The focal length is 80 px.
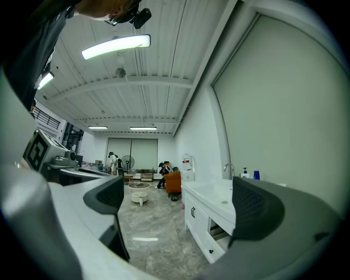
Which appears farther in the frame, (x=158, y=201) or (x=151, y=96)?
(x=151, y=96)

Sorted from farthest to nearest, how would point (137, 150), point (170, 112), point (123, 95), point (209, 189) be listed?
point (137, 150) → point (170, 112) → point (123, 95) → point (209, 189)

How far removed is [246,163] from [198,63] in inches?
71.11

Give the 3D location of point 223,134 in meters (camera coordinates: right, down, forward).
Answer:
(0.712, -0.059, 1.133)

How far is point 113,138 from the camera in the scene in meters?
4.259

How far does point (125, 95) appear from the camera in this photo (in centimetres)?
189.5

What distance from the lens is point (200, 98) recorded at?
162.9cm

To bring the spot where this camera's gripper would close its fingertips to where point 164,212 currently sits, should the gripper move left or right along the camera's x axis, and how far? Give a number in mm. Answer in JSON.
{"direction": "left", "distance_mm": 220}

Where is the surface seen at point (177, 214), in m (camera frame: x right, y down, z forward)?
(0.042, 1.439, 1.236)

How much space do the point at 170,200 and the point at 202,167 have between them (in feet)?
4.327

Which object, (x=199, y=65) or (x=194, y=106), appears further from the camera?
(x=194, y=106)

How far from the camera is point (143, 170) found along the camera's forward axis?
411.7 centimetres

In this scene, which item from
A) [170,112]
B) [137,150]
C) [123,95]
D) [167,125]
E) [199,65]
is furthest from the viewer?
[137,150]

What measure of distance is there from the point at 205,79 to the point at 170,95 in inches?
41.07

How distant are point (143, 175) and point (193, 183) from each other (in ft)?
12.644

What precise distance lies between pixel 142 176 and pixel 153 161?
3.286 ft

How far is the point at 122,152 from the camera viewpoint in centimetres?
412.7

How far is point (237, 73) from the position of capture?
0.789 meters

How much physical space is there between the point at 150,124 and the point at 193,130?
233.4 centimetres

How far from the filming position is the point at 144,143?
4542 mm

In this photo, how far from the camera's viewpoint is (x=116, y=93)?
176.9 cm

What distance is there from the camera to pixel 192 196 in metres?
0.749

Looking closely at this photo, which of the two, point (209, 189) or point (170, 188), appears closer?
point (209, 189)

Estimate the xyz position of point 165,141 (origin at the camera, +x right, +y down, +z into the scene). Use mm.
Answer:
(-624, 182, 4679)

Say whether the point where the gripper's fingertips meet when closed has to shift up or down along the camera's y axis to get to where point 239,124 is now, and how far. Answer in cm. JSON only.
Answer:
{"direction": "up", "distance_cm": 23.0}

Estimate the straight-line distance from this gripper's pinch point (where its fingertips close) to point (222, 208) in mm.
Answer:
482

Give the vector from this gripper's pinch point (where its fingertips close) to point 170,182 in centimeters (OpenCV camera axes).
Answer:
(-16.1, 119.1, 204.6)
